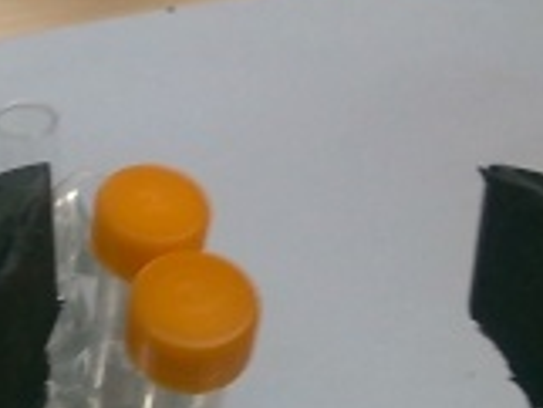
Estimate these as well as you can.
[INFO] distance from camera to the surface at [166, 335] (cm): 10.7
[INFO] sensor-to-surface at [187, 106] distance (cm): 37.7
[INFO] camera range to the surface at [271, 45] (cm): 44.2
